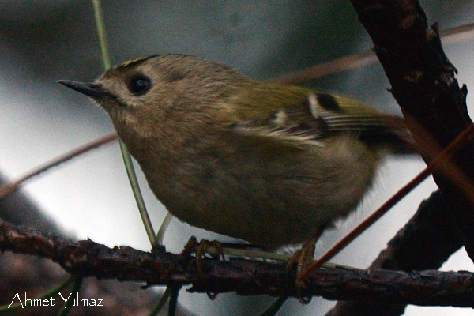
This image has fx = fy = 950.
How far does the small bird lie from the point of view of this shot, in cm?
19.1
What does the small bird measure across, in cm?
3.3
